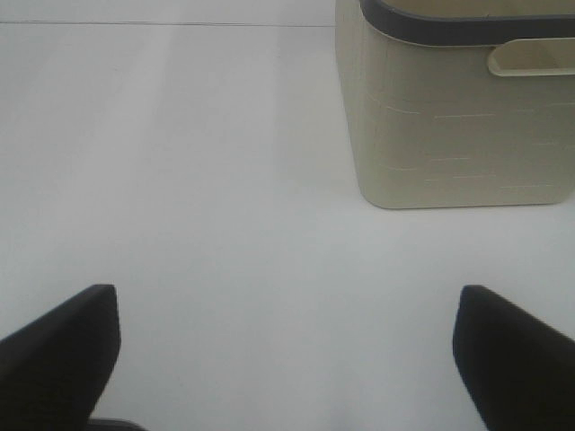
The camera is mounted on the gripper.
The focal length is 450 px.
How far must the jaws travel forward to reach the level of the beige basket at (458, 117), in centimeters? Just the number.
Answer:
24.9
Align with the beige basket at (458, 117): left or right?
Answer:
right
